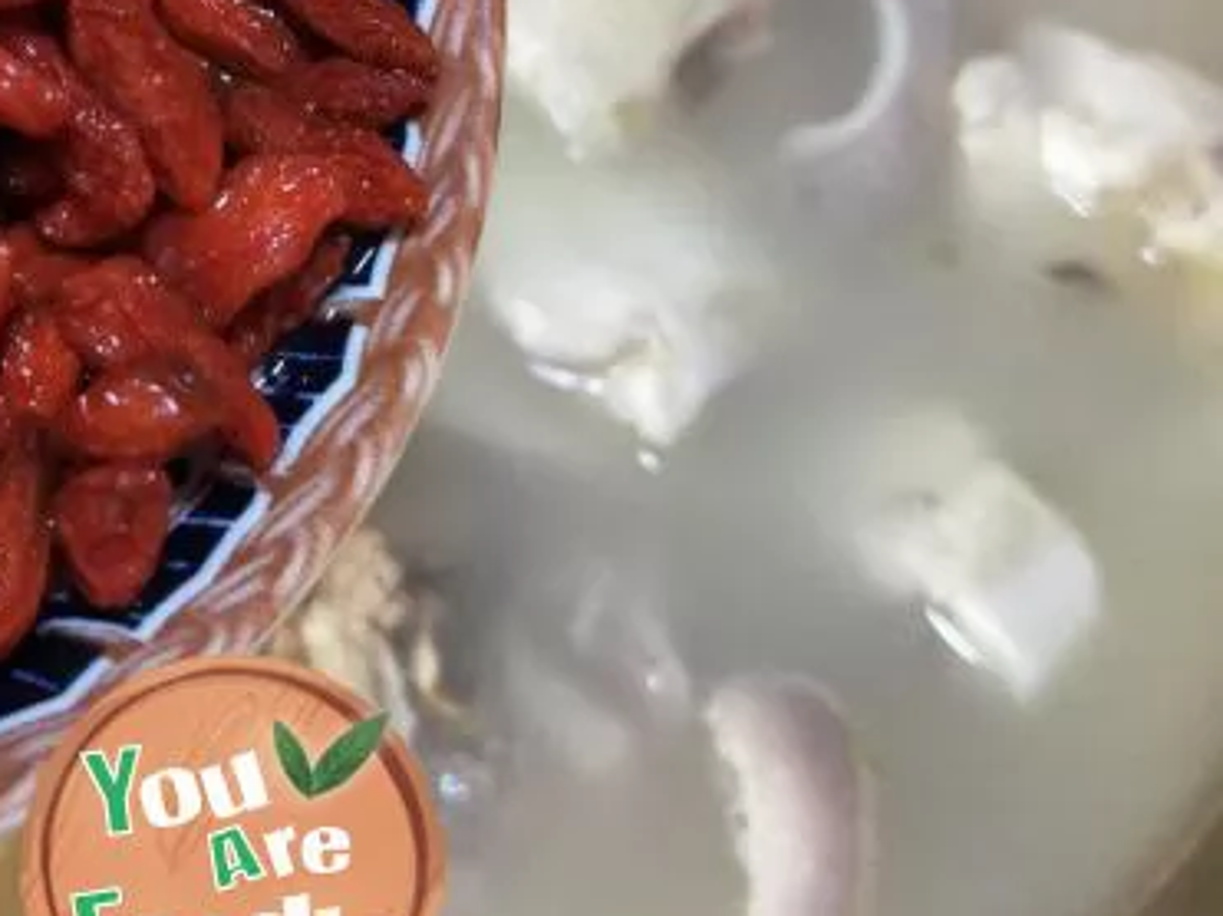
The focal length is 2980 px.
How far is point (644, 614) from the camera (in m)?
0.248
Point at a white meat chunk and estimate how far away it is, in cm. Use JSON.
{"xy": [977, 548], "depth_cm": 24.6}
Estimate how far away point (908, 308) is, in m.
0.260
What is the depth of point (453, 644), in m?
0.246
